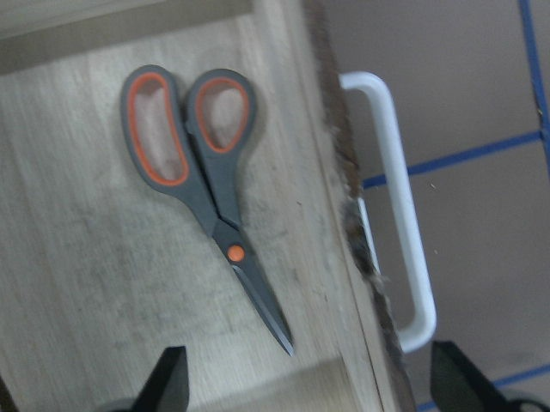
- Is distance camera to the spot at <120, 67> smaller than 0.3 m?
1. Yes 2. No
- 1
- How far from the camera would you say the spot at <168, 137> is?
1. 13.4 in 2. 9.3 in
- 2
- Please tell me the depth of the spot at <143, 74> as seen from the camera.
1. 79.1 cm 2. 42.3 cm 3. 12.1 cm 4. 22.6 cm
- 4
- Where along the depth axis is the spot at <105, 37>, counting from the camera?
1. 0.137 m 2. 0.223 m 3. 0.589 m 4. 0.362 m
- 2
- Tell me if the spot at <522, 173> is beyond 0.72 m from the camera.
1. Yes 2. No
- 2
